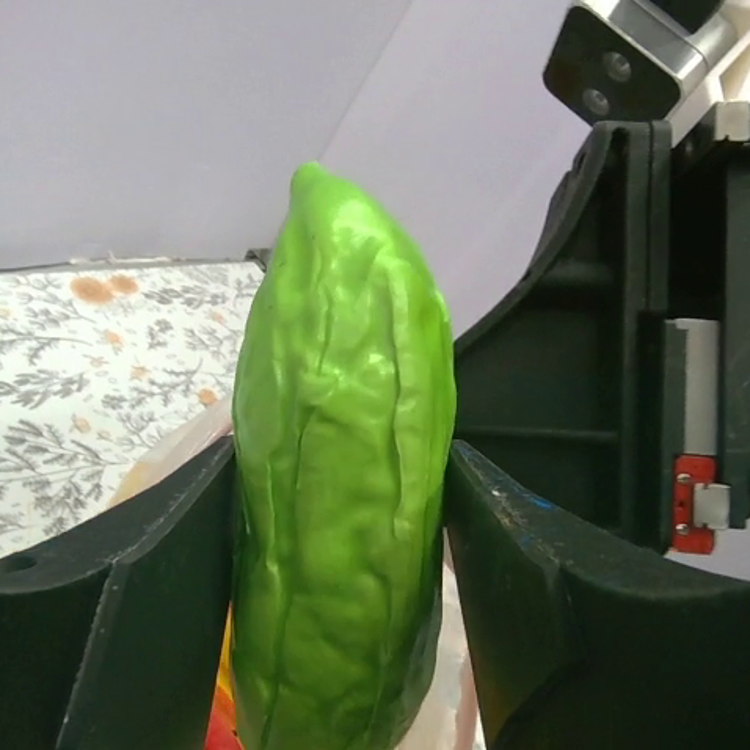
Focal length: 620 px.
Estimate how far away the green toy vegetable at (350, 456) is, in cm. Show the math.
Real span: about 4.1 cm
Opposite edges: (235, 455), (448, 458)
Span in the image = sqrt((448 - 235)^2 + (458 - 455)^2) = 213 px
Depth = focal length * real span / span in the image = 620 * 4.1 / 213 = 11.9 cm
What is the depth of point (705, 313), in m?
0.135
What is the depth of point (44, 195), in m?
0.574
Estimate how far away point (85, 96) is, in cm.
52.8
